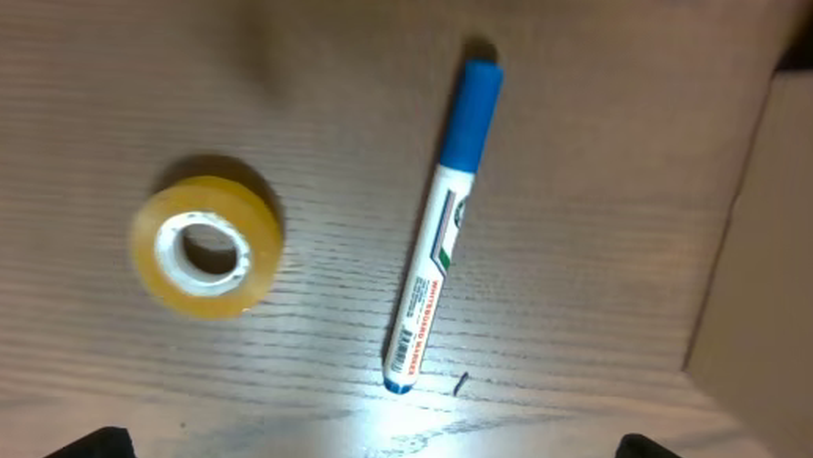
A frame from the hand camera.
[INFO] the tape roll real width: 0.055 meters
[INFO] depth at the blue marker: 0.182 meters
